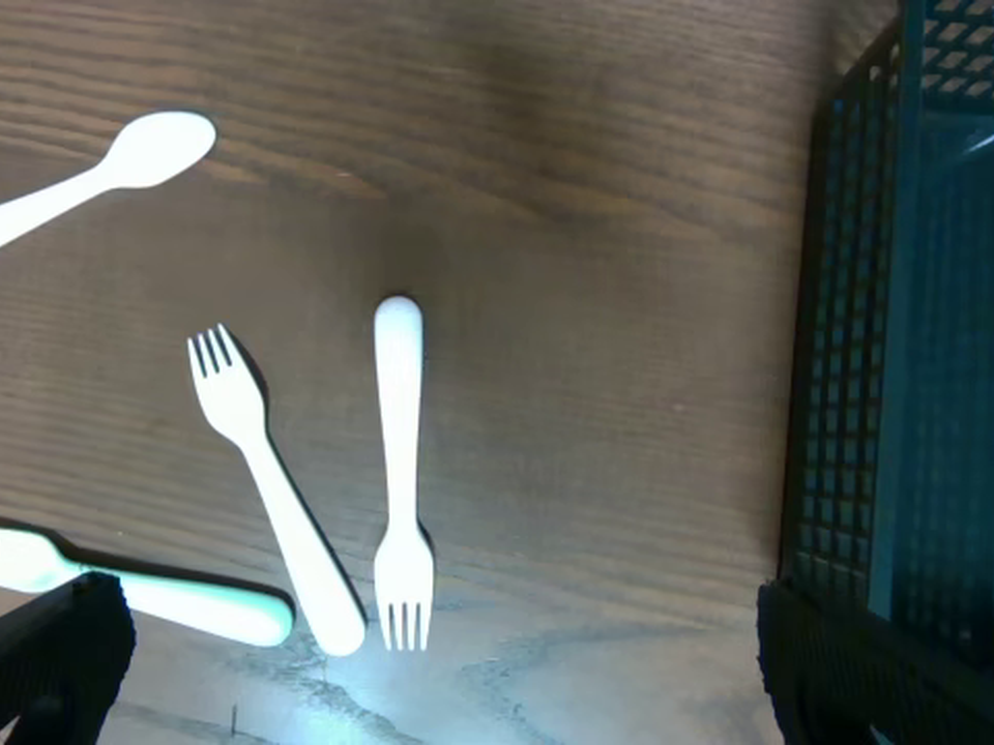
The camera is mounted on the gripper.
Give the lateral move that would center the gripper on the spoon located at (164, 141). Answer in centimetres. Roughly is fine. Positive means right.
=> -13
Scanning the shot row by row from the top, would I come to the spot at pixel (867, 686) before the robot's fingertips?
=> no
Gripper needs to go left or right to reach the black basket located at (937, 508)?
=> right
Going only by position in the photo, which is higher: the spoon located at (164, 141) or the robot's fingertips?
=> the spoon located at (164, 141)
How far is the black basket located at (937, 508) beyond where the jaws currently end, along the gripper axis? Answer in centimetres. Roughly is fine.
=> 18
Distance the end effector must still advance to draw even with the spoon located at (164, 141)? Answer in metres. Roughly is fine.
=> 0.27
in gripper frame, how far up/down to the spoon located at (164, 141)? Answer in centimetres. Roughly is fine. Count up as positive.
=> 3
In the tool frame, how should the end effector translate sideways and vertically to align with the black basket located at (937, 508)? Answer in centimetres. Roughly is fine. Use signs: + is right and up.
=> [23, -12]
